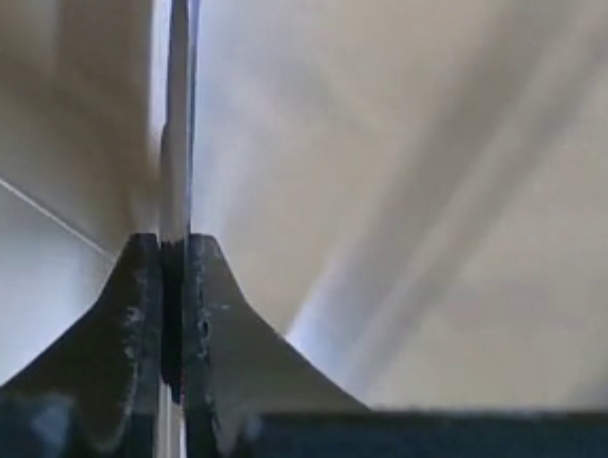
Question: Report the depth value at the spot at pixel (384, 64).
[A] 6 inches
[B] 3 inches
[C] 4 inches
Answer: A

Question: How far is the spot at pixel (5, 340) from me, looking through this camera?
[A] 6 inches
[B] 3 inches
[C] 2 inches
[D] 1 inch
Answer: A

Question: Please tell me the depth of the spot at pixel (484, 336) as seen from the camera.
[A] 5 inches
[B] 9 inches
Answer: B

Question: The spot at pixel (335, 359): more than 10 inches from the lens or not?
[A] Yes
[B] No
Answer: B

